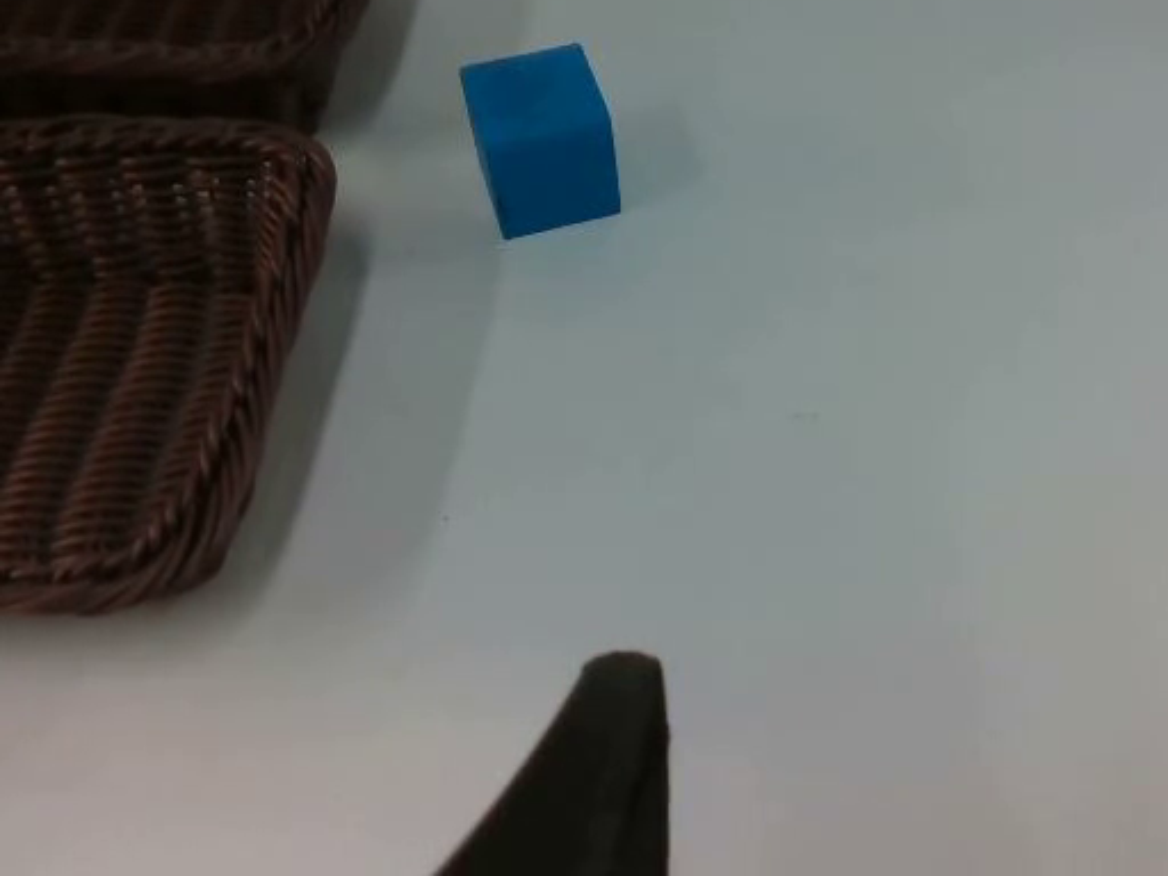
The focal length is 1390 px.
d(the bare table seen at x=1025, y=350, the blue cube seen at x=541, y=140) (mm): 193
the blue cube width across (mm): 50
